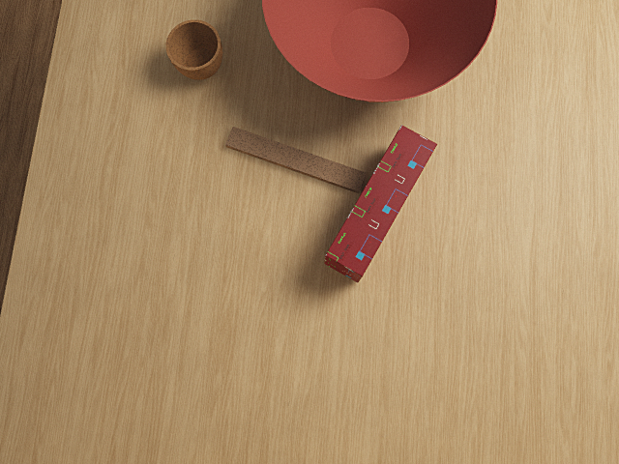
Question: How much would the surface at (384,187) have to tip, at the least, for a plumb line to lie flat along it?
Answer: 90 degrees

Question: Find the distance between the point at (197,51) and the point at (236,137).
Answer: 12.9 centimeters

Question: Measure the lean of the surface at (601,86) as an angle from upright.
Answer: 90 degrees

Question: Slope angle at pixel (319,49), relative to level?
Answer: 49 degrees

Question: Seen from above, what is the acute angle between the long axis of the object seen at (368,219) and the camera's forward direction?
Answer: 34 degrees

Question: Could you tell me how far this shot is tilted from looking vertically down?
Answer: 11 degrees

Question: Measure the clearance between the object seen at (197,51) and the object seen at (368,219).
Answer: 23.1 centimeters

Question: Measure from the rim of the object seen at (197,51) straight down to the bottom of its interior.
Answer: 4.3 centimeters

